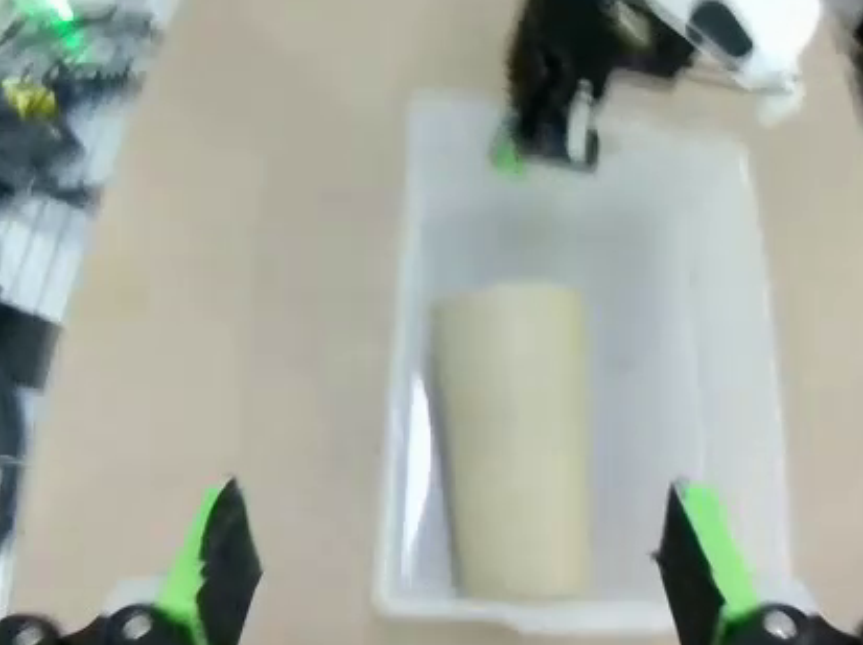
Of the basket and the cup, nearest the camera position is the cup.
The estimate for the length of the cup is 159 mm.
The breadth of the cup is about 76 mm.
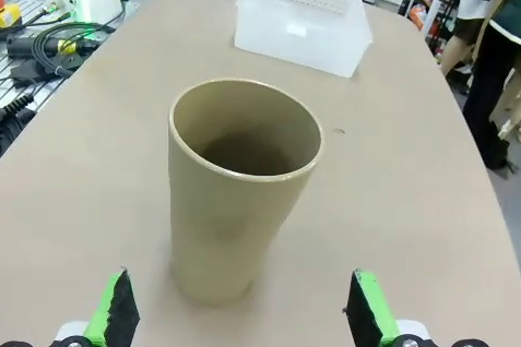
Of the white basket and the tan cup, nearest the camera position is the tan cup.
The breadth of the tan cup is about 72 mm.
